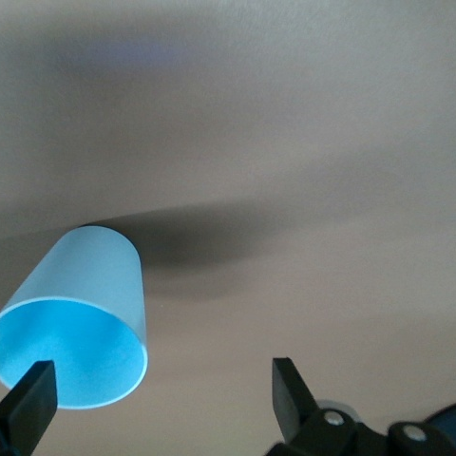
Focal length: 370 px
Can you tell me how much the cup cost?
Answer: I can't tell its price from the photo
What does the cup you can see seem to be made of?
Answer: Plastic, by the look of it
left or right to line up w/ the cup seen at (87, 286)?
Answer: Should be left.
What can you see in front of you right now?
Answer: I see a light-blue cup lying on its side on a plain, pale surface, with the black parts of my gripper at the bottom of the view.
